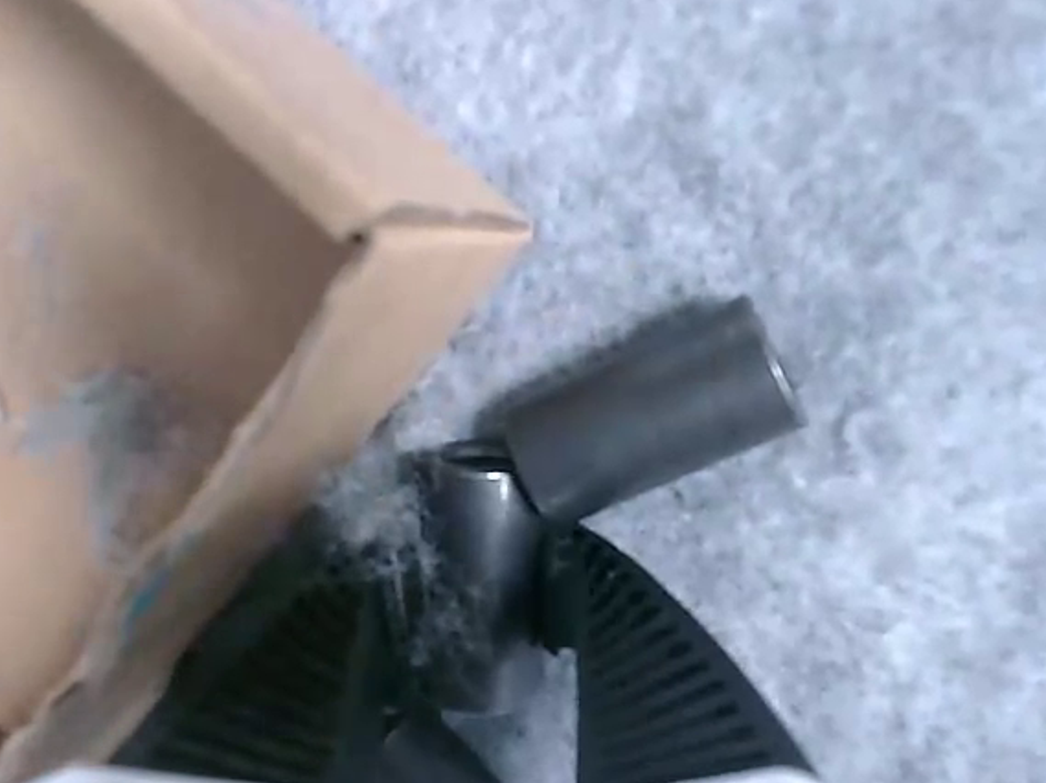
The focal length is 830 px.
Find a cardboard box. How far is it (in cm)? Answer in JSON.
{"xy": [195, 252], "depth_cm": 12.5}
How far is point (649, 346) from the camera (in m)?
0.108
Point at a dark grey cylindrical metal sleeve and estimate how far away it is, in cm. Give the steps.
Position in the image: (697, 392)
Opposite edges: (514, 468), (776, 359)
Size in the image = sqrt((776 - 514)^2 + (468 - 359)^2) = 284 px
Real size ≈ 3.6 cm
Distance = focal length * real size / size in the image = 830 * 3.6 / 284 = 10.5 cm
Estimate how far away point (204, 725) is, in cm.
8.2
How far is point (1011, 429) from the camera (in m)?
0.103
